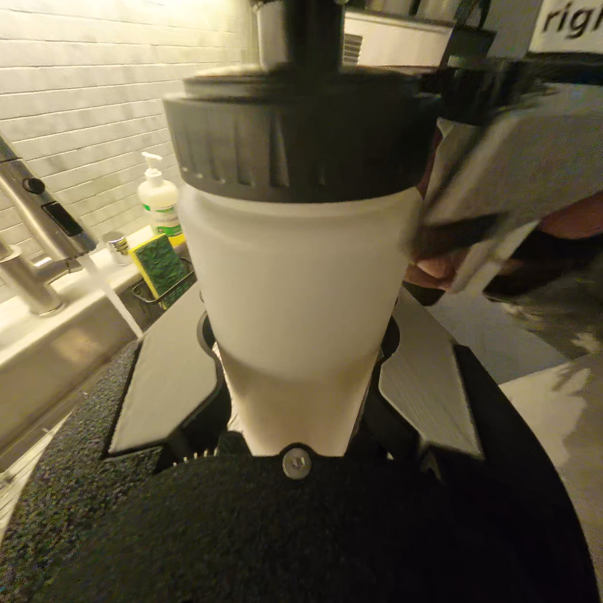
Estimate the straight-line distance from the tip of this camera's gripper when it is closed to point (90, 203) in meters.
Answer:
0.60

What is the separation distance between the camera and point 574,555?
0.143ft

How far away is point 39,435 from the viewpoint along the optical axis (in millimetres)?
463

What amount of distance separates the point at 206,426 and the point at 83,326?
56.8 centimetres

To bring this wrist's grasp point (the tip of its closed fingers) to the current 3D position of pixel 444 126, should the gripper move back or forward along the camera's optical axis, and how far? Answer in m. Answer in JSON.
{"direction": "back", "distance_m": 0.095}

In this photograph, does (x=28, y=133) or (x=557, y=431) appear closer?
(x=557, y=431)

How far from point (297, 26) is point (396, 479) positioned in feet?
0.28

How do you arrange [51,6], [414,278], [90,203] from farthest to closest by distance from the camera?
[90,203] → [51,6] → [414,278]

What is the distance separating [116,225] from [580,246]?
743mm

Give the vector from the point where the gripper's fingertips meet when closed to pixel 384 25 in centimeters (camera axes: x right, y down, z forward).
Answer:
(21.5, -70.2, 50.5)

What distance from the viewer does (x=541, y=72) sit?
0.09 m

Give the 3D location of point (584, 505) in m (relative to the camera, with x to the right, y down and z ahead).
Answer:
(0.188, 0.135, 0.168)

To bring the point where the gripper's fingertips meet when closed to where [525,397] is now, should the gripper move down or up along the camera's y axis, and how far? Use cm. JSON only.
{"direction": "down", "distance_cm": 10.7}

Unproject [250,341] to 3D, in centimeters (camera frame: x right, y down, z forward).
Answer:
(-1.5, 1.2, 7.5)

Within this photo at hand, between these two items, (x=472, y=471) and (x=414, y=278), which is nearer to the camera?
(x=472, y=471)

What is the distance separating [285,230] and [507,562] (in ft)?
0.22

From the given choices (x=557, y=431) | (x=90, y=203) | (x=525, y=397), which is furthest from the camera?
(x=90, y=203)

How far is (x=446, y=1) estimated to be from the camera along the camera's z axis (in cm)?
63.6

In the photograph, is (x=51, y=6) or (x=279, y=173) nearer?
(x=279, y=173)

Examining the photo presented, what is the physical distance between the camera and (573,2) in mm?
104

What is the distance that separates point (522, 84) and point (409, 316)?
0.10 m

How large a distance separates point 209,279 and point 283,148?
0.123 ft

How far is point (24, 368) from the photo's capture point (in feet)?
1.36

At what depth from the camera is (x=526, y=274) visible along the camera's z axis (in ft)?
0.40

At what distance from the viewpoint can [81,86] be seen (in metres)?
0.44

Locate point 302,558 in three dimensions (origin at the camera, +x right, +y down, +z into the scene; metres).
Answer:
(0.000, 0.041, 0.040)

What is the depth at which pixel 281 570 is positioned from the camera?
0.128ft
